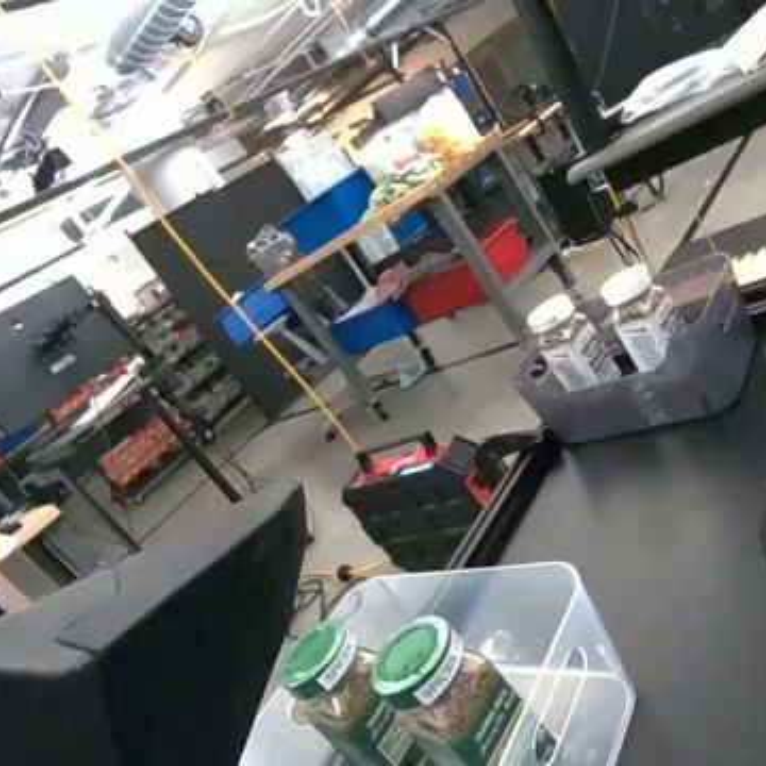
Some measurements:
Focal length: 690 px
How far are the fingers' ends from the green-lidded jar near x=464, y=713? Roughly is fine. 0.24 m
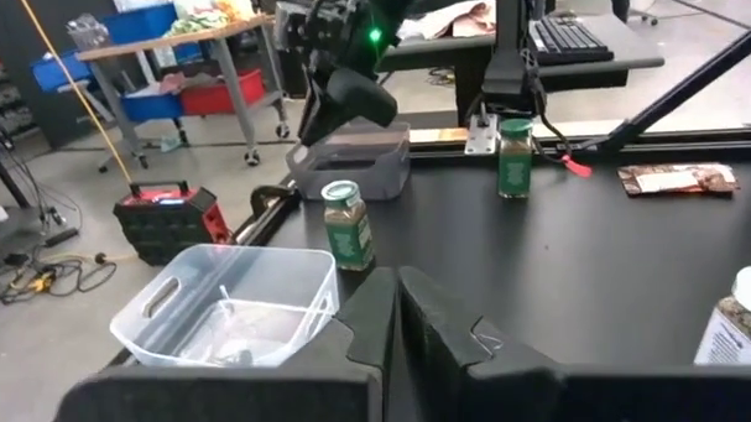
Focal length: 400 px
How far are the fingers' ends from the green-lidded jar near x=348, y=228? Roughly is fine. 0.37 m
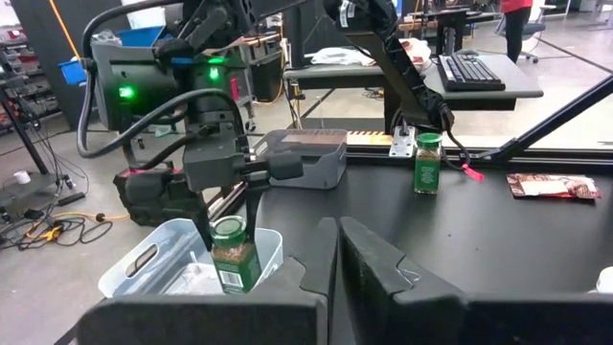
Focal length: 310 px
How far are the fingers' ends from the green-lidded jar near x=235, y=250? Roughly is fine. 0.28 m
